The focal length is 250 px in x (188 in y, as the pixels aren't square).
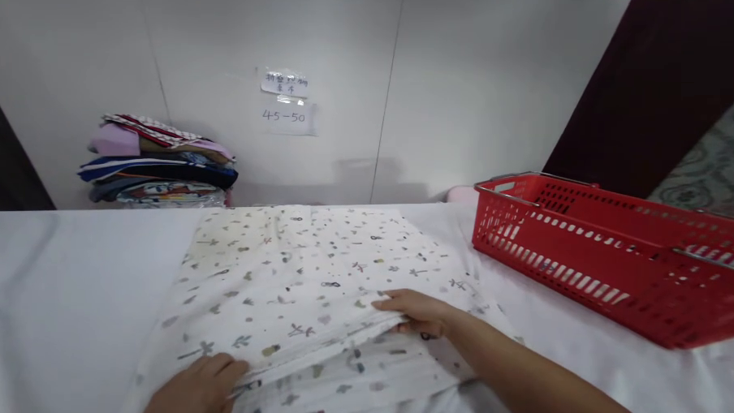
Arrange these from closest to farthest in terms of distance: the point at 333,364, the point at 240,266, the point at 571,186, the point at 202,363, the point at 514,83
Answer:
the point at 202,363 → the point at 333,364 → the point at 240,266 → the point at 571,186 → the point at 514,83

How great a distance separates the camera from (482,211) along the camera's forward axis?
2.135 ft

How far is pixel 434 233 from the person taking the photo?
775mm

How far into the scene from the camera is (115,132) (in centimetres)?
76.3

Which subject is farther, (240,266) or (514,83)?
(514,83)

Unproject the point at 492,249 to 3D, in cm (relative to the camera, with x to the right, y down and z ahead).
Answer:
(31.9, 14.3, 68.5)

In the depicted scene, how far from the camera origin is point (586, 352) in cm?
46.8

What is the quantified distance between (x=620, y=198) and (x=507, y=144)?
1228 millimetres

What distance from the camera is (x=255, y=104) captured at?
1.06m

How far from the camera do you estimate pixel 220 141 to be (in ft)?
3.65

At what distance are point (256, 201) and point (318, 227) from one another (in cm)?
78.0

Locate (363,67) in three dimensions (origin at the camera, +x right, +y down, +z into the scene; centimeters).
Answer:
(-2.1, -89.5, 116.4)

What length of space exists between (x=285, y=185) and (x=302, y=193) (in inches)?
4.81

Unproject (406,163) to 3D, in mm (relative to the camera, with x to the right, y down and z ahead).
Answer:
(242, -357, 1582)

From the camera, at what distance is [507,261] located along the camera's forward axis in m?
0.66

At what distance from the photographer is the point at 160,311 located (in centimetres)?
38.1

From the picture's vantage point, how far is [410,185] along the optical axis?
1693 mm

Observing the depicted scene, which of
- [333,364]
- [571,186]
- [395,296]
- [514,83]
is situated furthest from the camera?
[514,83]

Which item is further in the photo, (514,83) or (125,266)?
(514,83)

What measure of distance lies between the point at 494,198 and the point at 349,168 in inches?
39.03

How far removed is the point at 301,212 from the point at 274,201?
0.67 meters

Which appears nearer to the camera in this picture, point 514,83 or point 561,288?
point 561,288

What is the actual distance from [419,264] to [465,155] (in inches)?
51.49
